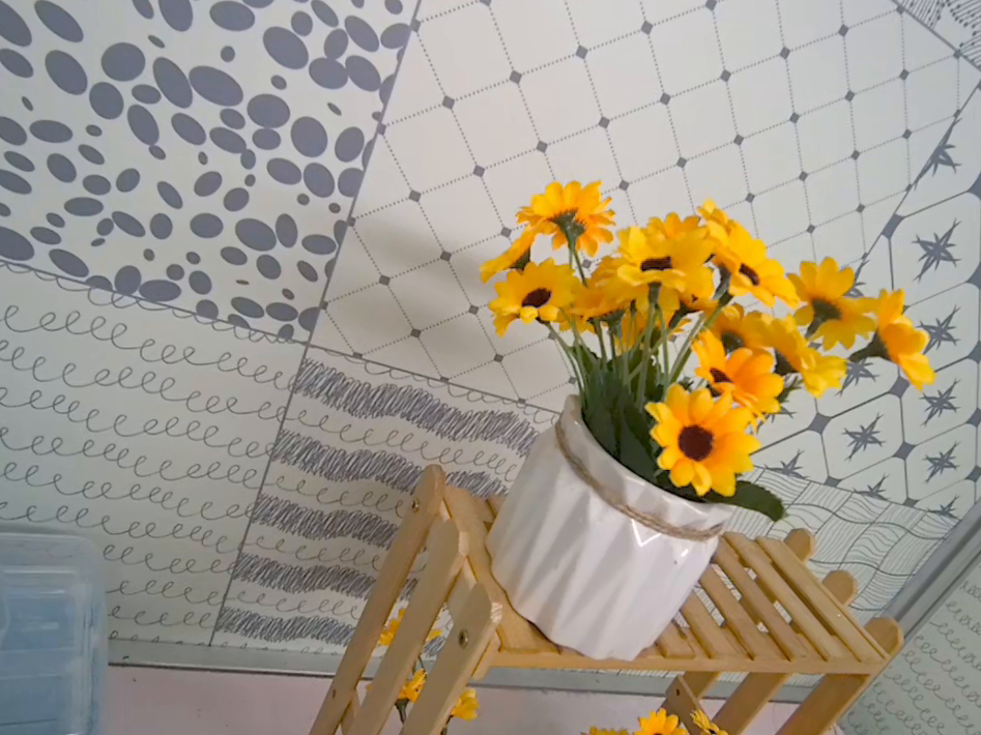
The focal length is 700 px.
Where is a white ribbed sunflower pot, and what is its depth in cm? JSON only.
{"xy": [603, 546], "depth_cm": 27.9}
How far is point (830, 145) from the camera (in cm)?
51.3
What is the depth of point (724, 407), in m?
0.22
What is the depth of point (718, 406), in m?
0.22
